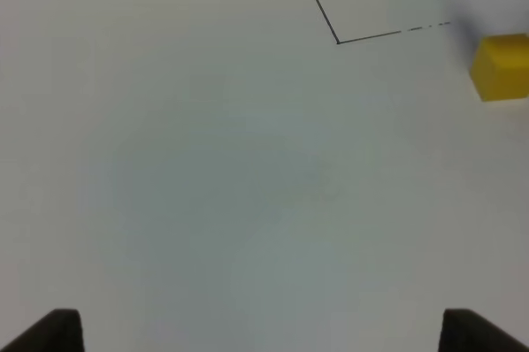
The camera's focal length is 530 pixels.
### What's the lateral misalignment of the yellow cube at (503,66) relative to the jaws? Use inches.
right by 8.5 in

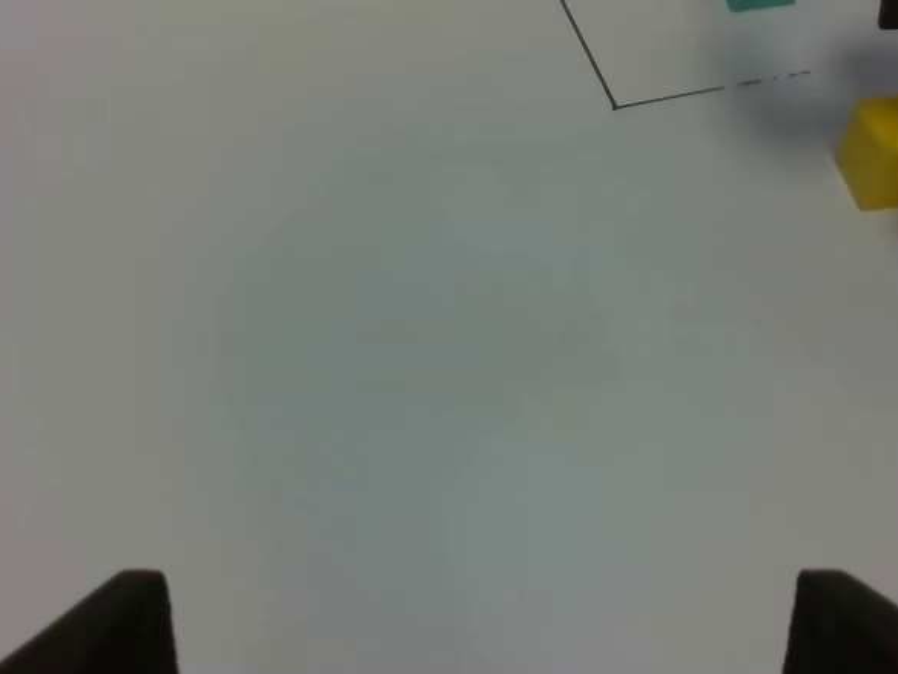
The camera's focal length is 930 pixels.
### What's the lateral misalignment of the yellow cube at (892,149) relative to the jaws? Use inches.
right by 8.3 in

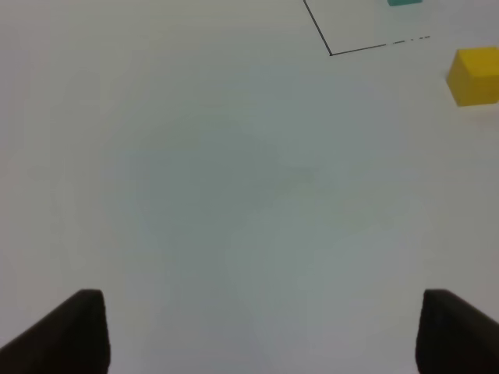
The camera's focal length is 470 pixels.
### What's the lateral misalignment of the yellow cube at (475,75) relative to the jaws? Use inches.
right by 8.4 in

